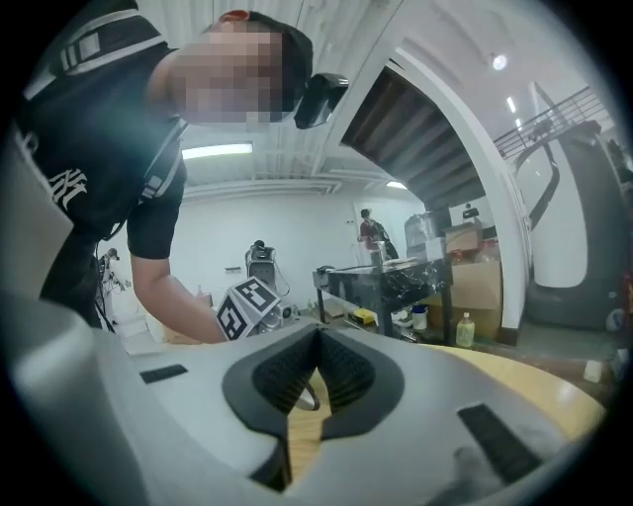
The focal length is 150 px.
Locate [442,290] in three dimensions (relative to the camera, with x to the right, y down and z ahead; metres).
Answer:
(0.607, 0.193, 0.579)

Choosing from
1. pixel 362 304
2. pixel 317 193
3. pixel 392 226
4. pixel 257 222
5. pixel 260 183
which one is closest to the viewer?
pixel 362 304

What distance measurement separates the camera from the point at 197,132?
1.301 m

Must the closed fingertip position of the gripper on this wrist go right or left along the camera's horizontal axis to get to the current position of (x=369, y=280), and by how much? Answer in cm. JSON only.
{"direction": "right", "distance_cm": 21.0}

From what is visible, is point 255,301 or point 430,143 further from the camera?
point 430,143

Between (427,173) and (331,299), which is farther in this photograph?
(331,299)

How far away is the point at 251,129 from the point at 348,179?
2.180m

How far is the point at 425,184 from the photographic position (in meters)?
2.029

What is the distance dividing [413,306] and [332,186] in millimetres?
2798

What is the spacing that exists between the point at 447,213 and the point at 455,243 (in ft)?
2.932

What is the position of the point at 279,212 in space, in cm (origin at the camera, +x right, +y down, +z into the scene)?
(-75.9, -76.5, 299.6)

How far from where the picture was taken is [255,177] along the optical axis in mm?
2780

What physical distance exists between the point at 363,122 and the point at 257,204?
7.836 ft

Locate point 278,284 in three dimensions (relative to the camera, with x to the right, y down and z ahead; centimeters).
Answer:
(-71.9, 65.5, 276.6)

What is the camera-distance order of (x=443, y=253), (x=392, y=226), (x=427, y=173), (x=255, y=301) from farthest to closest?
1. (x=392, y=226)
2. (x=427, y=173)
3. (x=443, y=253)
4. (x=255, y=301)

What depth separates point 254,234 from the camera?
280.3cm

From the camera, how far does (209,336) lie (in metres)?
0.201

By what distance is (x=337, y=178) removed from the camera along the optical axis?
2.970m

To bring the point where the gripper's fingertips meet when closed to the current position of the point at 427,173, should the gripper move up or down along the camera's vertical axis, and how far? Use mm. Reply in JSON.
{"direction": "up", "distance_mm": 1237}

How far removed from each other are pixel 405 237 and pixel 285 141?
12.067 feet

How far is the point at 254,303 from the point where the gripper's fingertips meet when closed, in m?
0.108

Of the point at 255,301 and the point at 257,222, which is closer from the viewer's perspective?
the point at 255,301

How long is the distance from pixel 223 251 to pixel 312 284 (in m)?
1.852

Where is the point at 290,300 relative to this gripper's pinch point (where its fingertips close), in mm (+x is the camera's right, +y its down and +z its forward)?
(-490, 932, 2664)

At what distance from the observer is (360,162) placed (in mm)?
2650

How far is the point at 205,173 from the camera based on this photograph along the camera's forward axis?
226.6 centimetres

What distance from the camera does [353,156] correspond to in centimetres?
231.0
